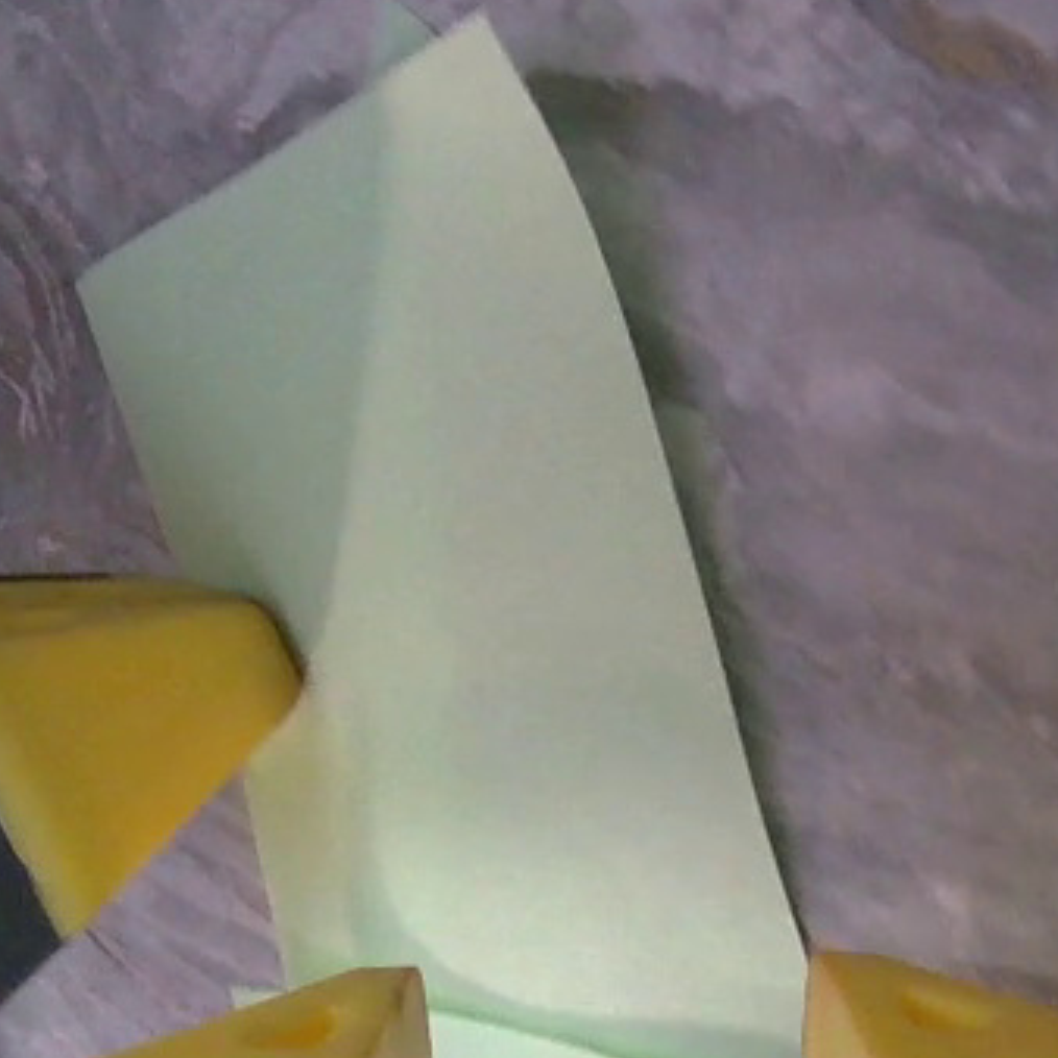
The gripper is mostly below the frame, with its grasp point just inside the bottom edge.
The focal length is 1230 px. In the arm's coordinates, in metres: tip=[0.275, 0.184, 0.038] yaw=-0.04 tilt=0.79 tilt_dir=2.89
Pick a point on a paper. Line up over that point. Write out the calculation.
Paper: pixel (508, 649)
Going straight down, the gripper lands at: (804, 892)
Error right in the picture ≈ -0.037 m
Error up in the picture ≈ 0.015 m
Picture right, in the arm's axes = (cos(yaw), sin(yaw)) = (cos(-0.04), sin(-0.04)) = (0.999, -0.040)
Picture up, in the arm's axes = (-sin(yaw), cos(yaw)) = (0.040, 0.999)
Move = error right · picture right + error up · picture up = -0.037 · (0.999, -0.040) + 0.015 · (0.040, 0.999) = (-0.036, 0.016) m
Target = tip + move = (0.275, 0.184) + (-0.036, 0.016) = (0.239, 0.200) m
Length of the move = √((-0.036)² + 0.016²) = 0.039 m
Lined up before the move (within 0.02 m)? 0.039 ≥ 0.02, so no
